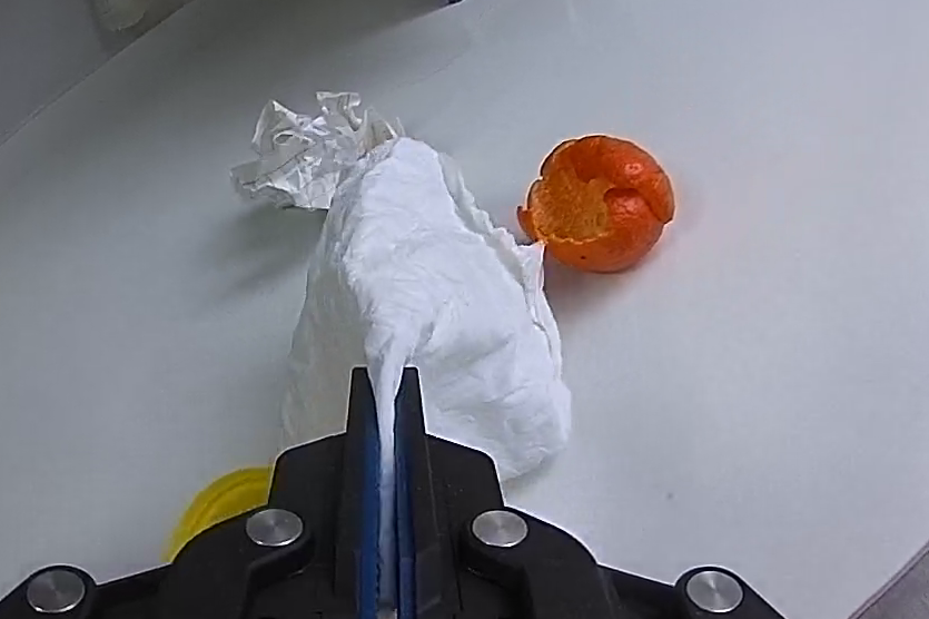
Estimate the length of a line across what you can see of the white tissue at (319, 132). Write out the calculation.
Real span ≈ 5.8 cm
Edges: (255, 198), (357, 94)
Span in pixels = √((357 - 255)² + (198 - 94)²) = 146 px
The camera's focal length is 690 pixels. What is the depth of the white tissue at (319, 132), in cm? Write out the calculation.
Depth = focal length × real span / span in pixels = 690 × 5.8 / 146 = 27.4 cm
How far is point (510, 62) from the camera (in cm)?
32.9
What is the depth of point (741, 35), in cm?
26.3
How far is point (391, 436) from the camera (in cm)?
10.6
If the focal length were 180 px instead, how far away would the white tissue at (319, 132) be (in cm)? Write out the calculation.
Depth = focal length × real span / span in pixels = 180 × 5.8 / 146 = 7.2 cm
